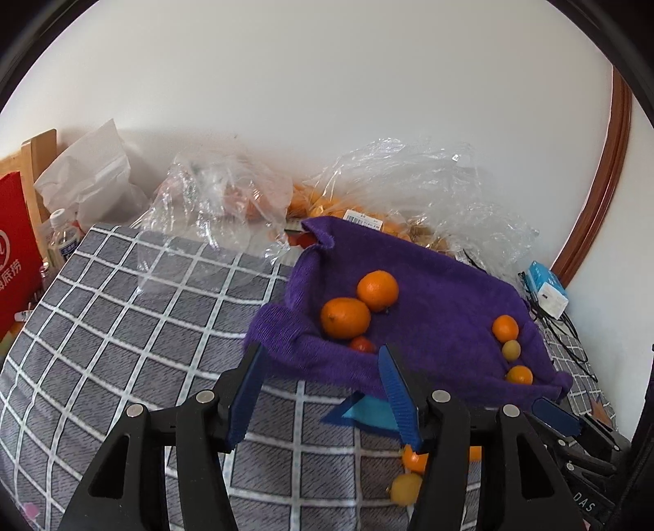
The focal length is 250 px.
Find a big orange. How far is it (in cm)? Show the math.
Location: (343, 316)
Endpoints: (320, 318), (370, 318)
Size in pixels = 370 − 320 = 50 px
Physical size ≈ 4.1 cm
Depth = focal length × physical size ÷ size in pixels = 250 × 4.1 ÷ 50 = 20.5 cm
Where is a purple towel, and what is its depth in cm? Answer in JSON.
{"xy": [441, 317], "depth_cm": 27.2}
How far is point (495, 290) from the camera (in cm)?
33.1
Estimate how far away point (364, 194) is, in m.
0.375
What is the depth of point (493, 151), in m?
0.360
